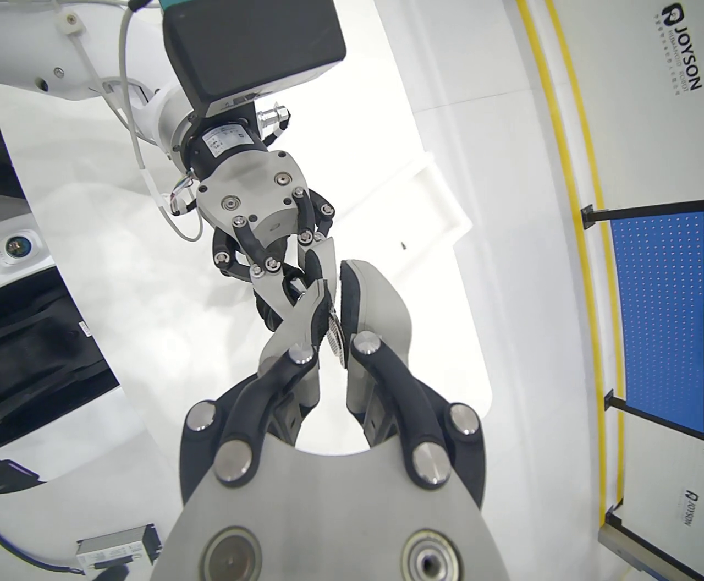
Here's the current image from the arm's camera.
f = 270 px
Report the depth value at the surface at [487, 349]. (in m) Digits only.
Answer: 1.440
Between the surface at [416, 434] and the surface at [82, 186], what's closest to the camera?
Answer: surface at [416, 434]
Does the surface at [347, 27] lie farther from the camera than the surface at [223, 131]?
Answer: yes
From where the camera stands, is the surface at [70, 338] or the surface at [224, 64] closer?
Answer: surface at [224, 64]
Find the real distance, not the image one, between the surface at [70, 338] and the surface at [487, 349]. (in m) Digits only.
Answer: 1.720
